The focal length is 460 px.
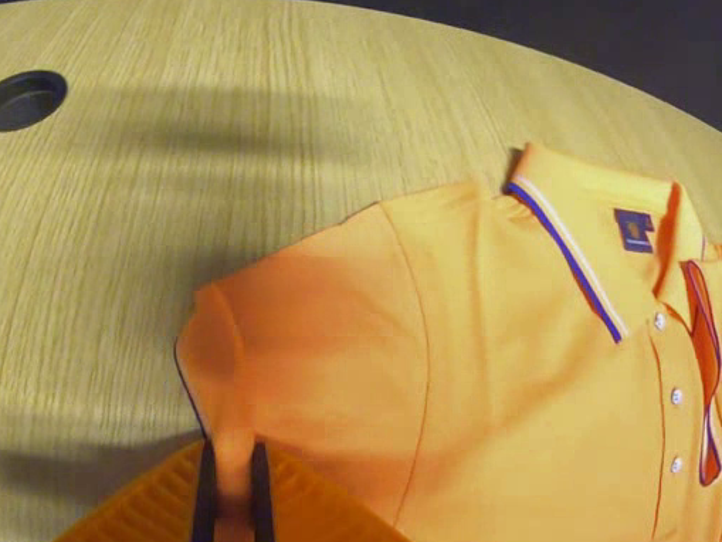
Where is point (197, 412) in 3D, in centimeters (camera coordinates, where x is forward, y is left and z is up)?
(14.0, 5.3, -5.5)

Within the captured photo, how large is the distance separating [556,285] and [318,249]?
11.4 cm

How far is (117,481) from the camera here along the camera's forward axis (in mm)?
120

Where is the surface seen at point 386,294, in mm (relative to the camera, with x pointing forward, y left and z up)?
(180, -10, -10)

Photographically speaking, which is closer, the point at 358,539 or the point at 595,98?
the point at 358,539

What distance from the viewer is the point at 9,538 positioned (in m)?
0.095

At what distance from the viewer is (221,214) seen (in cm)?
17.6

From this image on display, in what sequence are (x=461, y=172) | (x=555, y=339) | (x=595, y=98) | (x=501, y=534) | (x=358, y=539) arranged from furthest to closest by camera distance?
(x=595, y=98), (x=461, y=172), (x=555, y=339), (x=501, y=534), (x=358, y=539)

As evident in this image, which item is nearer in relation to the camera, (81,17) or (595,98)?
(81,17)

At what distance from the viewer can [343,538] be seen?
0.297 feet

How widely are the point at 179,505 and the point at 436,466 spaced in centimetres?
9.5

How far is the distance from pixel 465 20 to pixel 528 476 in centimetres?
34.7

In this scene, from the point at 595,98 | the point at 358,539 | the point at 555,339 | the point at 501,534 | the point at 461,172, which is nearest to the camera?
the point at 358,539

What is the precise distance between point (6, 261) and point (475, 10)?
36.7 cm

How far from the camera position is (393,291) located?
0.594ft

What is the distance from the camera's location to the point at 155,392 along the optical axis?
0.138m

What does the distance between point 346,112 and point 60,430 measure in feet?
0.685

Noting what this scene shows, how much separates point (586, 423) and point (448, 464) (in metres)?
0.073

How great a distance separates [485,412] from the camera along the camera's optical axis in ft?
0.550

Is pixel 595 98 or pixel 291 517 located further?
pixel 595 98

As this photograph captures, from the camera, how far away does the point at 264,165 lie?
19.2cm

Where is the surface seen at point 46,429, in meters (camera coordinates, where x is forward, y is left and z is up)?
(0.119, 0.103, -0.064)

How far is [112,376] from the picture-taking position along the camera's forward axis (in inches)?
5.33
